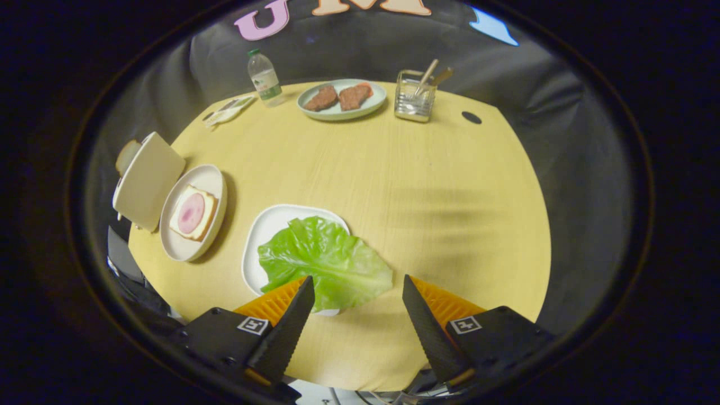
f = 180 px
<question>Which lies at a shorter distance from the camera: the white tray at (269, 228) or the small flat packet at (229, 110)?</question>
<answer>white tray</answer>
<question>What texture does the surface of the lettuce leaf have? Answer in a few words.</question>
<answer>Crinkled, with pale veins</answer>
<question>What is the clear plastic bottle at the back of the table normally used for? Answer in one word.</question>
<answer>Drinking</answer>
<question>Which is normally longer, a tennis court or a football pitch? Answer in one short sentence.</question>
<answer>A football pitch is normally longer than a tennis court.</answer>
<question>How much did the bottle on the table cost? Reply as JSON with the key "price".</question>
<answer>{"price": "can't tell from the photo"}</answer>
